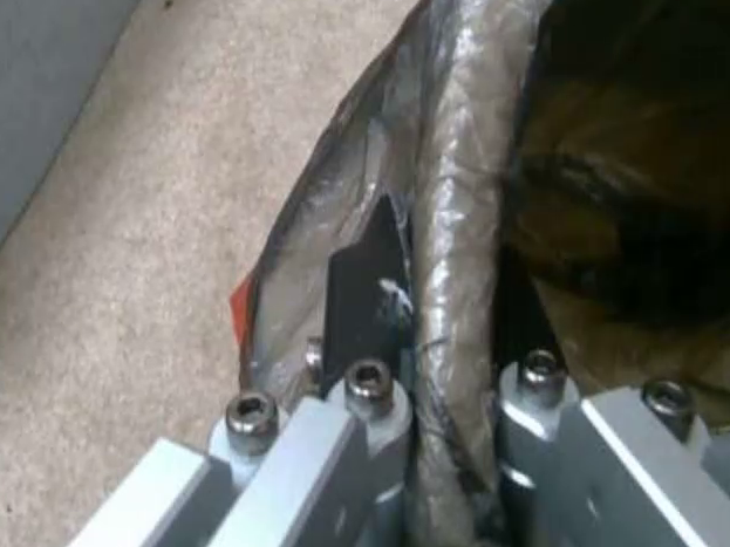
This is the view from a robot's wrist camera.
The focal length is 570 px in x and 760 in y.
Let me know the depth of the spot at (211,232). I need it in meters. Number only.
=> 0.507
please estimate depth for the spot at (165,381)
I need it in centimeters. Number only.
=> 45.4
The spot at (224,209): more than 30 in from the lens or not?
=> no
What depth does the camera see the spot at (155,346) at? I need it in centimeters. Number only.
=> 46.5
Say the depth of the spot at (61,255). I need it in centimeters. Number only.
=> 49.6
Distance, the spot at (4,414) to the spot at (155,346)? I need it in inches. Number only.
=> 4.8
